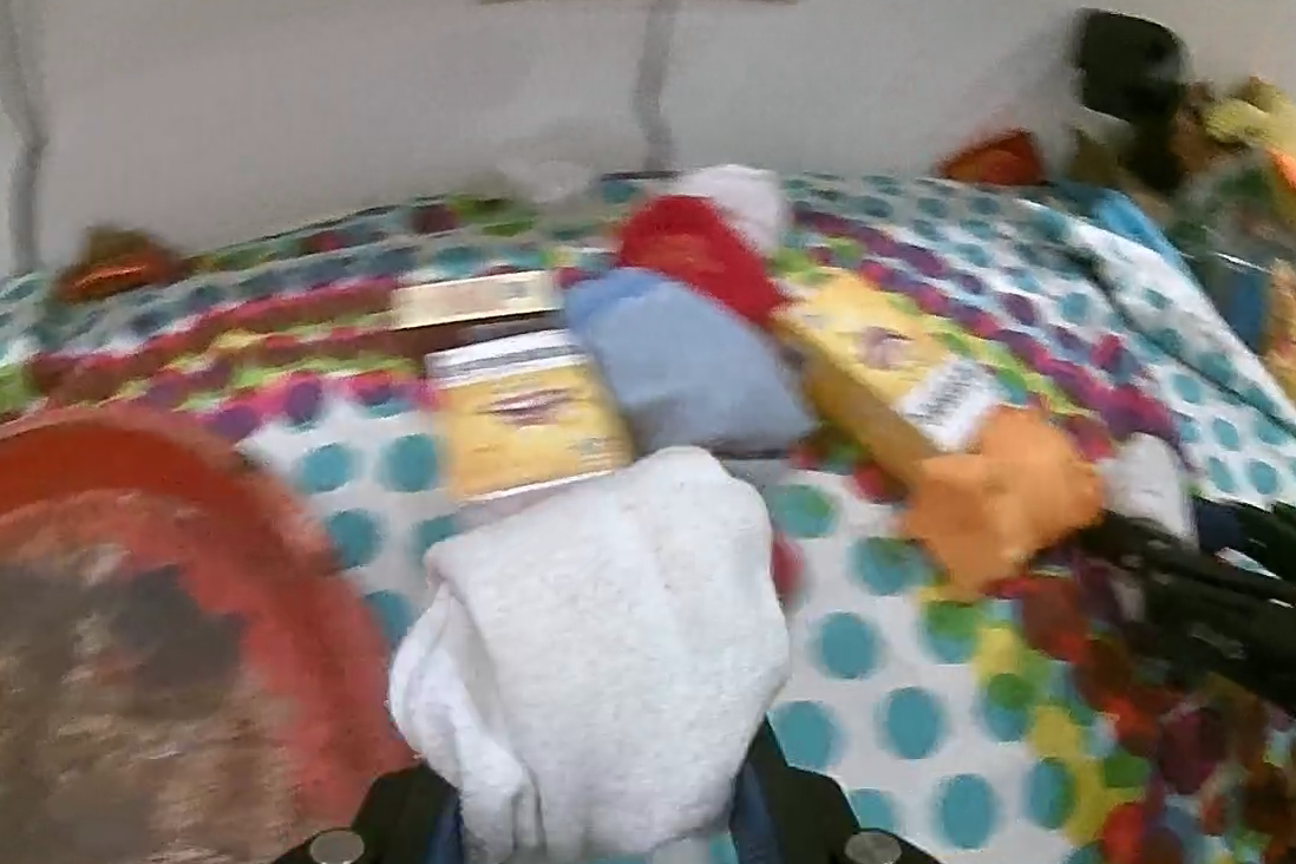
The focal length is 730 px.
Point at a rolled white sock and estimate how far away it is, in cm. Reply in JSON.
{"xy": [603, 635], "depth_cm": 9.8}
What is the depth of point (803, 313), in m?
0.26
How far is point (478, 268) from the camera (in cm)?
33.0
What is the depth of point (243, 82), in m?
0.28
